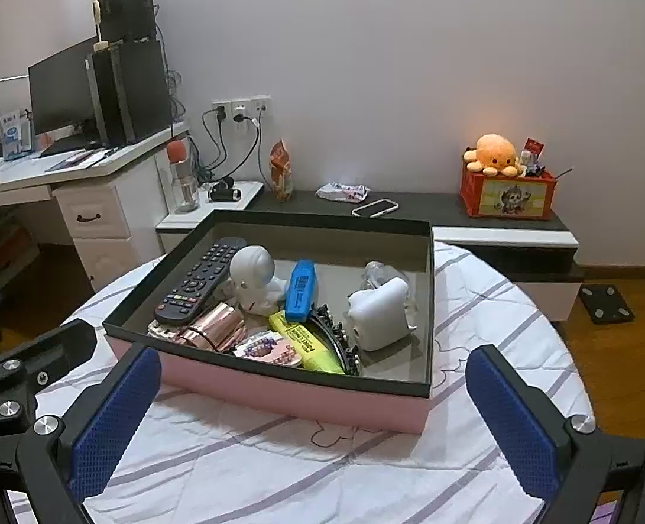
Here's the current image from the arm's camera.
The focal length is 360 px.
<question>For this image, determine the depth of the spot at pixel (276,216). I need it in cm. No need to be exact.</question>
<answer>44</answer>
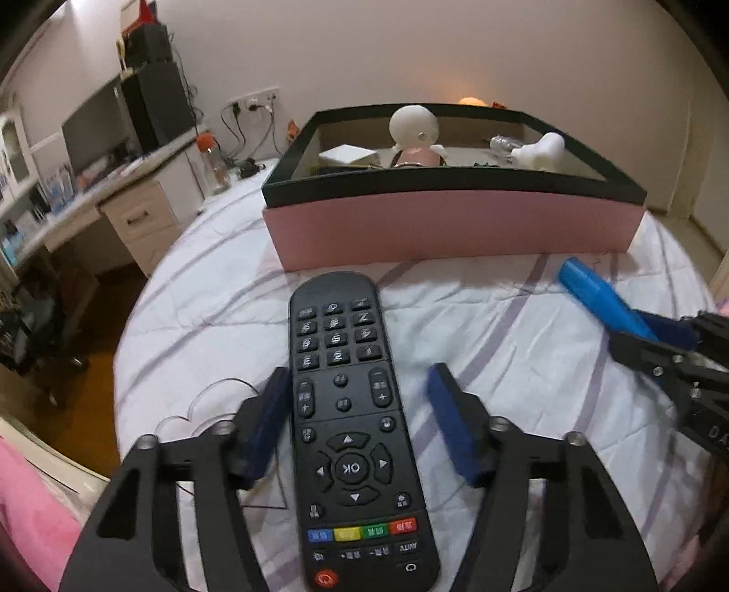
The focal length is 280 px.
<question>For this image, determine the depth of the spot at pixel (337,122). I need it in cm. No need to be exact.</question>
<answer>29</answer>
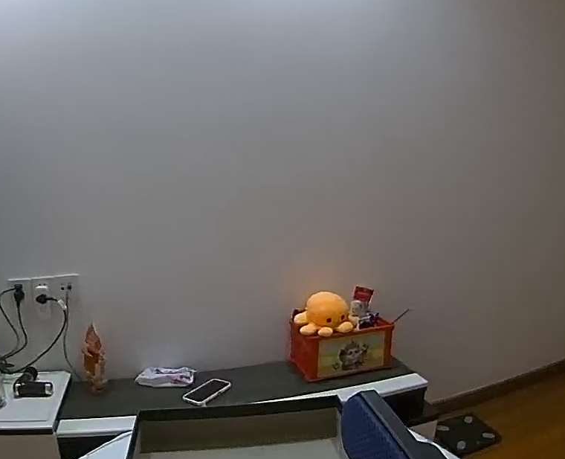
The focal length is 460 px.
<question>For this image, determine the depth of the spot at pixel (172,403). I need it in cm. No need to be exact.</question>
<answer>128</answer>
